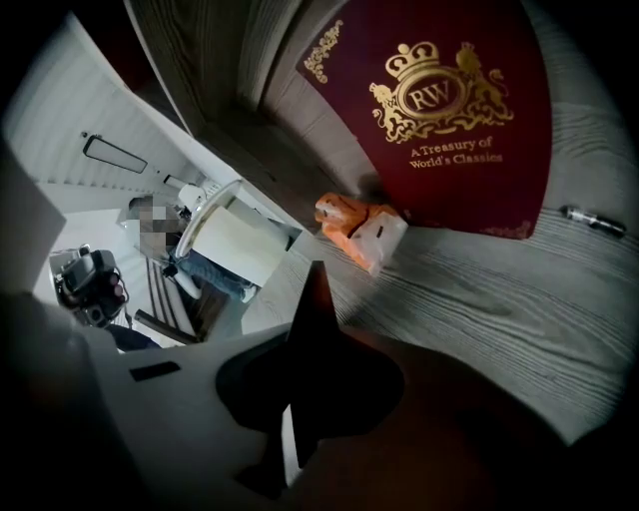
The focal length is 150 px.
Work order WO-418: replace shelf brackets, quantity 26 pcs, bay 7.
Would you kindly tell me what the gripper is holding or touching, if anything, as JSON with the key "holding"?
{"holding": null}
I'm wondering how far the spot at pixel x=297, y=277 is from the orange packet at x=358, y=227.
8 inches
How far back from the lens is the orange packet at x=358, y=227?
7 inches
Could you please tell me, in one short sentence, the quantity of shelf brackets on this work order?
The work order lists 26 pcs of shelf brackets.
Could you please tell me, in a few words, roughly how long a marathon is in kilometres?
About 42 kilometres.
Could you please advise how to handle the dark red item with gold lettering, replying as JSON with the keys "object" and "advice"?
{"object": "dark red item with gold lettering", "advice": "Grip it gently by an edge and avoid bending it or scratching the gold design."}
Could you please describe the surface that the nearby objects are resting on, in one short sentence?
They are resting on a greyish surface with a wood-grain pattern.
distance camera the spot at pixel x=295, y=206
13 inches
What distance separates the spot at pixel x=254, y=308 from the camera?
15 inches
